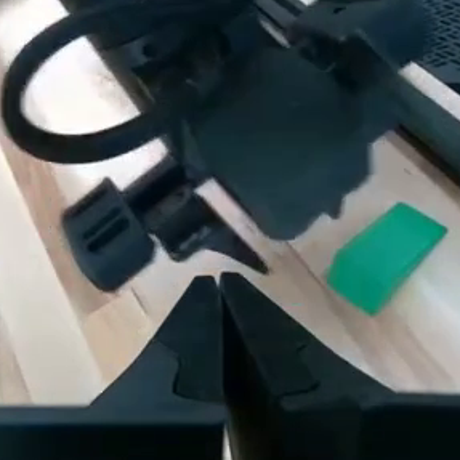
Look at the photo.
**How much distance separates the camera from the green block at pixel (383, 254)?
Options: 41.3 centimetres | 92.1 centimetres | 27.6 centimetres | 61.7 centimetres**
27.6 centimetres

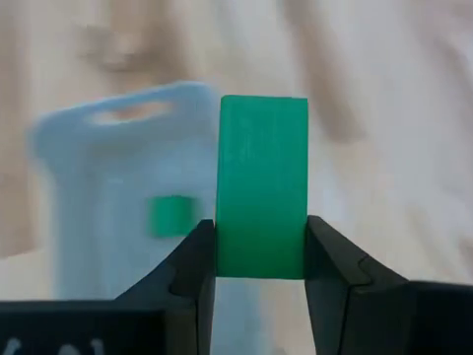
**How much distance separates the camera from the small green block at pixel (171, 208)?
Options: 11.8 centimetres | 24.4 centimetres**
24.4 centimetres

